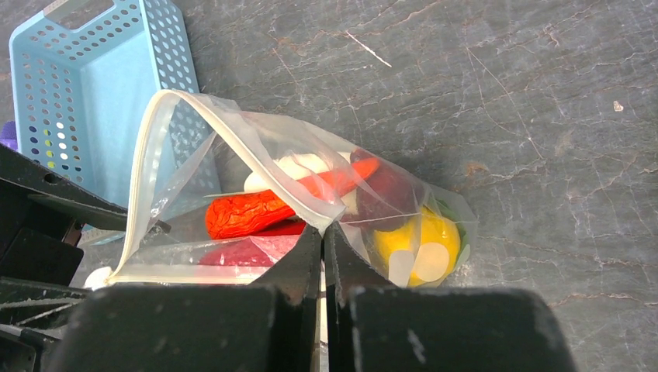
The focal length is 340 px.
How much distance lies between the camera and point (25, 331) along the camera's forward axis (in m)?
0.463

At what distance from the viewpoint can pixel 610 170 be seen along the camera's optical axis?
0.277m

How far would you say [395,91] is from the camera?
1.121ft

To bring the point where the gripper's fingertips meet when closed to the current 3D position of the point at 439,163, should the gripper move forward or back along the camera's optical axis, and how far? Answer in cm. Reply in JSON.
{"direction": "forward", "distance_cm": 17.0}

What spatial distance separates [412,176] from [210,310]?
0.306 metres

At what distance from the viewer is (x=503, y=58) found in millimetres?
313

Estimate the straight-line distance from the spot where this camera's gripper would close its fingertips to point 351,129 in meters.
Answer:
0.218

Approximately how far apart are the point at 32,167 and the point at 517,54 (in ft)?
1.308

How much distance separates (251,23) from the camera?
0.408m

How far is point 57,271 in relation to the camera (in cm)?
25.0

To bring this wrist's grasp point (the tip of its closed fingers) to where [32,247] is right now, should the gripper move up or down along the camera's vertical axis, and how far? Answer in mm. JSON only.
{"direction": "down", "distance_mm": 26}

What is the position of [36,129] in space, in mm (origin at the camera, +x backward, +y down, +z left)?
(-409, -71, 358)

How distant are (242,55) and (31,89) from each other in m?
0.272

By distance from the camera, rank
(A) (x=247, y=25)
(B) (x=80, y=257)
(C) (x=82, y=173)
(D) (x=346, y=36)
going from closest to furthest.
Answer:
(B) (x=80, y=257)
(D) (x=346, y=36)
(A) (x=247, y=25)
(C) (x=82, y=173)

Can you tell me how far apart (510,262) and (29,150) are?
534 mm

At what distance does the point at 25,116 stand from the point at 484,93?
0.521 metres

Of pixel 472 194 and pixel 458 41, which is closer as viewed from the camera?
pixel 472 194

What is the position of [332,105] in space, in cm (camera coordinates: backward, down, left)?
(-36.1, -8.9, -0.6)

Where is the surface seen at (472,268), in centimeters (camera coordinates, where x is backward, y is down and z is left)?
(-30.0, 7.3, -13.0)

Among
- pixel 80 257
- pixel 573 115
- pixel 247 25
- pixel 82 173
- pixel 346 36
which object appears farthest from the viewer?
pixel 82 173

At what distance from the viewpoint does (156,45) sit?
349 millimetres

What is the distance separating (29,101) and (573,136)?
59.8 centimetres

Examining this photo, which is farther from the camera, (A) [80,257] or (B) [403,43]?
(B) [403,43]

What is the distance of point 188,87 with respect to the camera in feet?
1.274

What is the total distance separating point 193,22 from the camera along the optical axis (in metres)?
0.437

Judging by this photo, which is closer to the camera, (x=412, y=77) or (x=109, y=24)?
(x=412, y=77)

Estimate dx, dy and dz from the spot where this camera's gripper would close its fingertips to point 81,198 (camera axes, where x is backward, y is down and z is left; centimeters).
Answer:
(-8.0, -0.9, 16.9)
